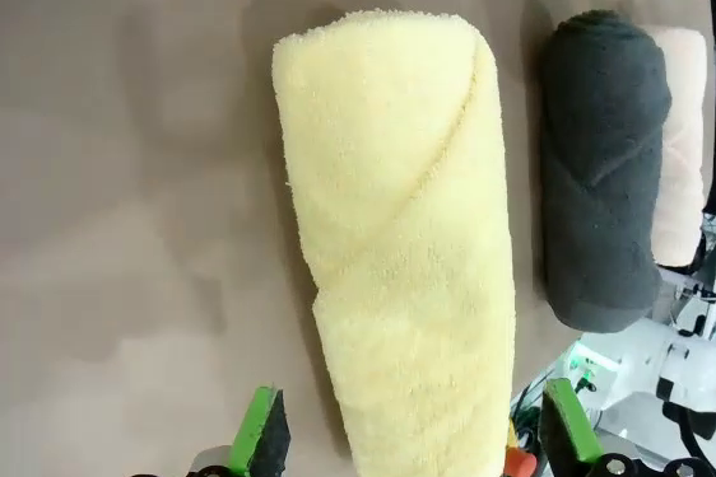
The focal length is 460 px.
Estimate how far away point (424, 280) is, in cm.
14.9
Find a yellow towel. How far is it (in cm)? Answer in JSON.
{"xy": [401, 247], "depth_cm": 14.2}
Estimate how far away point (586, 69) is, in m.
0.226
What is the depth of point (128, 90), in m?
0.127
